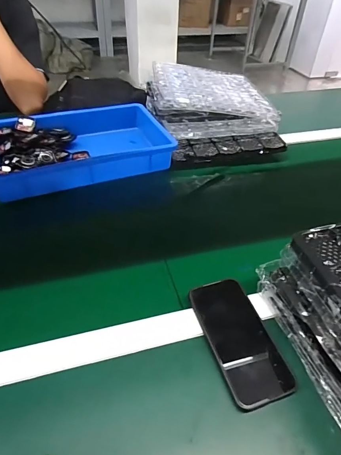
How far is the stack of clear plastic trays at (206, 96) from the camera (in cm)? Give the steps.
Edge pixels: (146, 107), (274, 107)
Real size ~ 32.7 cm
Size in the image = 274 - 146 = 128 px
Focal length ~ 320 px
Depth = focal length * real size / size in the image = 320 * 32.7 / 128 = 81.8 cm
